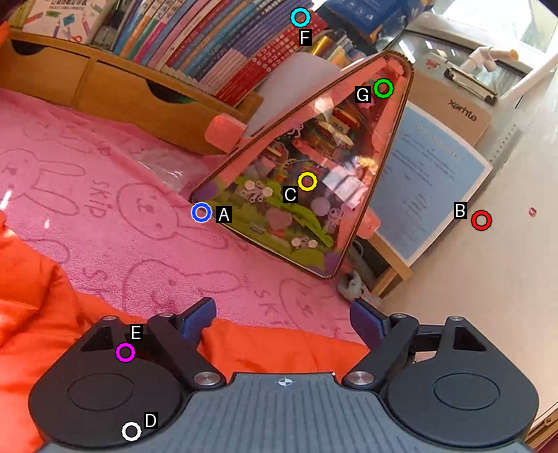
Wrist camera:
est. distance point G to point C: 11.5 cm
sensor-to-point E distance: 6.0 cm
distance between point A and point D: 22.4 cm
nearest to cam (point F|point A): point A
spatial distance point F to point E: 44.9 cm
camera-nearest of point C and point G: point G
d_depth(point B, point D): 23.1 cm
